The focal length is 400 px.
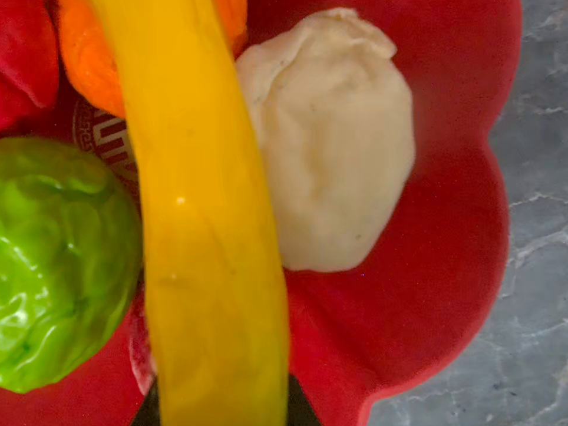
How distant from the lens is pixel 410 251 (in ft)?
0.499

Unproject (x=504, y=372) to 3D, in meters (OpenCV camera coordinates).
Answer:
(0.102, 0.068, 0.214)

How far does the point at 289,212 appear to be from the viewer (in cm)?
10.5

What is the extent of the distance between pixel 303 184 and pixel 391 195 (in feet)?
0.083

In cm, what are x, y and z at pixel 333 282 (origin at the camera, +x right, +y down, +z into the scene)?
(1.7, 2.4, 16.1)

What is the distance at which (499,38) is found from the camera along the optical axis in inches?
5.25

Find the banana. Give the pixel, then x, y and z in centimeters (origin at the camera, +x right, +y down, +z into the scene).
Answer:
[194, 115], at (-1.6, -1.6, 6.7)

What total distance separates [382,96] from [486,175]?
5.3 cm

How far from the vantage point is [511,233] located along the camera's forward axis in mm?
204

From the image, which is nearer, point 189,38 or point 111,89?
point 189,38

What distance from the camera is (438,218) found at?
0.485ft

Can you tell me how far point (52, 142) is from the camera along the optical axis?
4.30 inches

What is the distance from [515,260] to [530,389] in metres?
0.059

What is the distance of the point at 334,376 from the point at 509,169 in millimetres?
125

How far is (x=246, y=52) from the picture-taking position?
0.371 ft

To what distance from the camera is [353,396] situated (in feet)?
0.467

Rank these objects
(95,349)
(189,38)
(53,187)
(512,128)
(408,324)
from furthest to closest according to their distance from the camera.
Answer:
(512,128), (408,324), (95,349), (53,187), (189,38)

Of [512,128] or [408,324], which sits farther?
[512,128]
